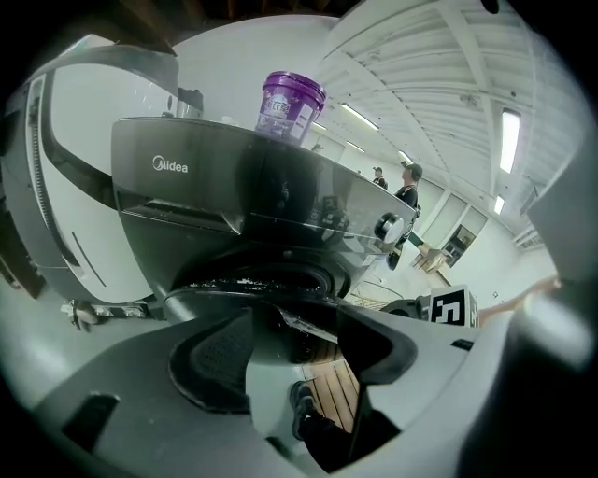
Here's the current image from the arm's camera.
Question: the depth at the point at (x=340, y=222) in mm? Leave out the unit.
Answer: 223

Question: the depth at the point at (x=345, y=307) in mm? Leave out the unit.
Answer: 80

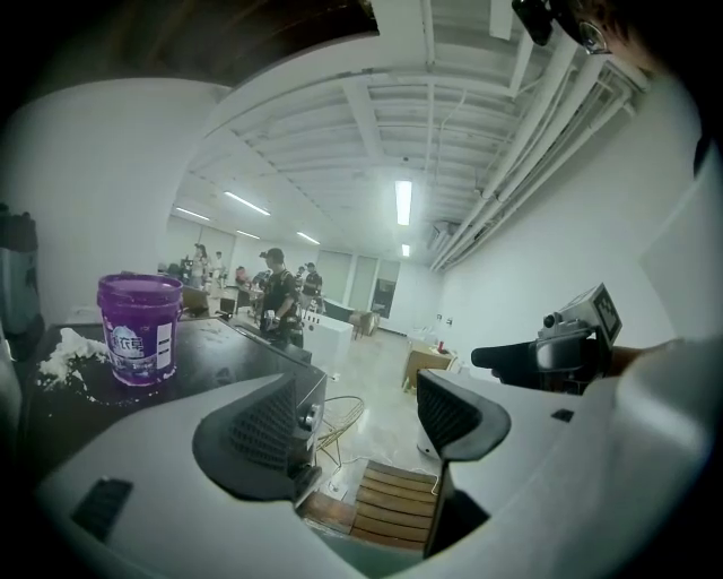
Question: the depth at the point at (x=362, y=336) in mm? Leave out the unit.
Answer: 4604

Question: the depth at the point at (x=250, y=193) in mm? Leave out the unit.
Answer: 2909

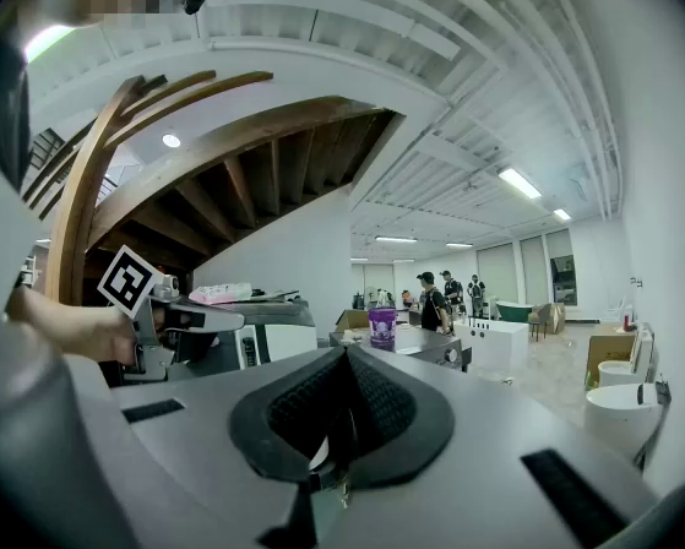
Question: the depth at the point at (x=259, y=161) in mm? Leave out the unit.
Answer: 988

Question: the depth at the point at (x=509, y=199) in mm? Leave out the unit.
Answer: 2482

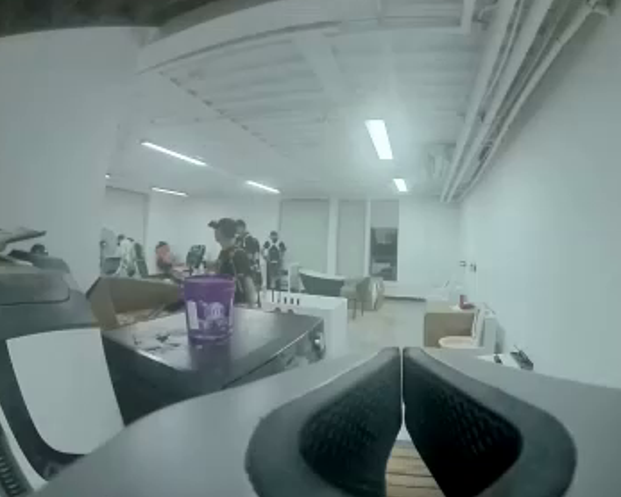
Question: the depth at the point at (x=204, y=340) in mm? Leave out the unit.
Answer: 811

Question: the depth at the point at (x=328, y=210) in mm? Leave out the unit.
Answer: 4903

